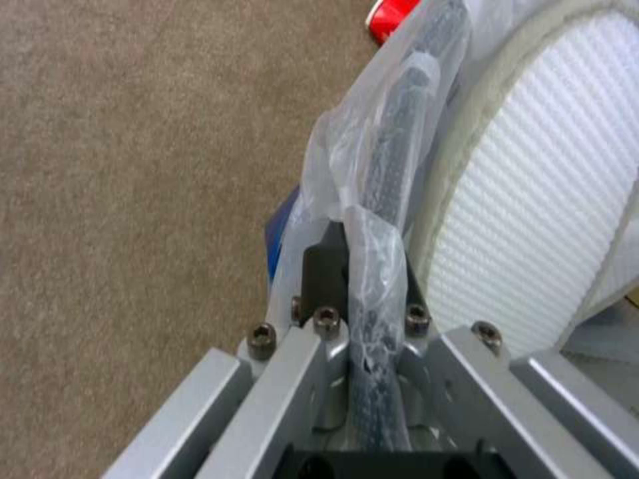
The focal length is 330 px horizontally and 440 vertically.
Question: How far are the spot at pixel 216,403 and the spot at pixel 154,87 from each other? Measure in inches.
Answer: 14.2 in.

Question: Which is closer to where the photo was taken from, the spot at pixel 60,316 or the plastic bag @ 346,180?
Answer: The plastic bag @ 346,180.

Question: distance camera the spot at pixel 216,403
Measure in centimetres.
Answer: 7.1 cm.

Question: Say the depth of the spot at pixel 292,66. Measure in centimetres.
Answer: 41.4 cm.

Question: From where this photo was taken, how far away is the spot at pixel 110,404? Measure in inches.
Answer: 11.3 in.

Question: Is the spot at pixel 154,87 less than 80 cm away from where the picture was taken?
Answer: Yes.

